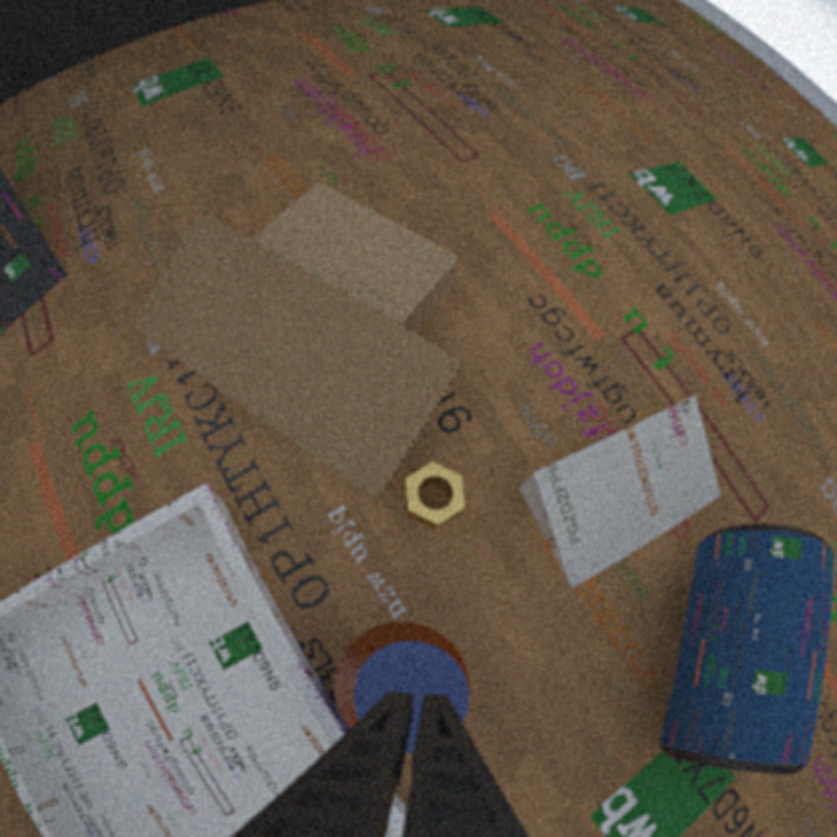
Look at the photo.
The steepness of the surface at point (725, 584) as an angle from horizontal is 69°.
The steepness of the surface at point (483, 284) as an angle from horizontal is 0°.
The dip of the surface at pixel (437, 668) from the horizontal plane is 0°.
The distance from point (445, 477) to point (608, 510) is 0.083m.
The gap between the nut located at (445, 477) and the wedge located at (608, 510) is 0.031m.
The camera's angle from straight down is 25°.
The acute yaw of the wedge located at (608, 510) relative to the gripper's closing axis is 30°.
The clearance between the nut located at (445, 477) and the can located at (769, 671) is 0.117m.
